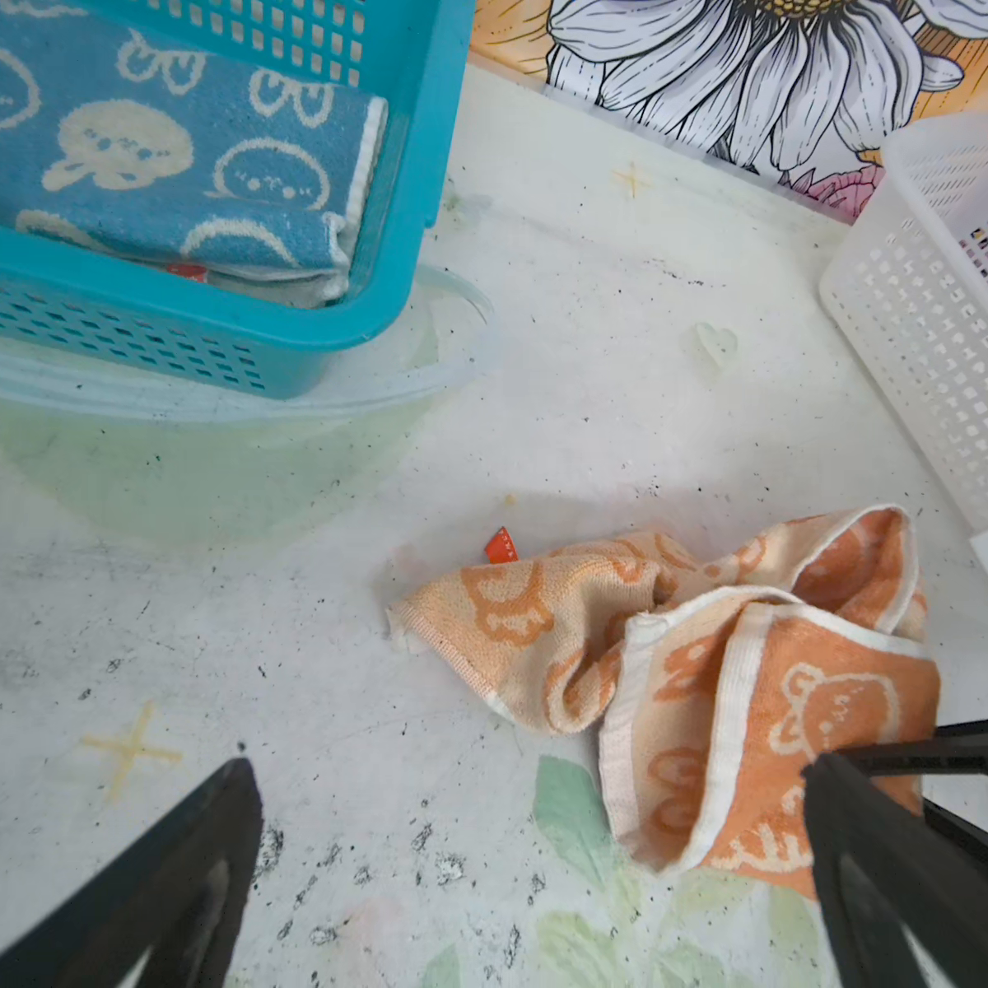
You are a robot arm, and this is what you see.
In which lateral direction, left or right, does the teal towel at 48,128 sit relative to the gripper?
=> left
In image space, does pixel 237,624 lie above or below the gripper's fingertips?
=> above
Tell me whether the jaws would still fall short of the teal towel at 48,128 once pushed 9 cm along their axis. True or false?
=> true
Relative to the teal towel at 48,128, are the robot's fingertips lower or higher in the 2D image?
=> lower
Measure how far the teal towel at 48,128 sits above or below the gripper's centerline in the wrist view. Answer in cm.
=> 10.6 cm up
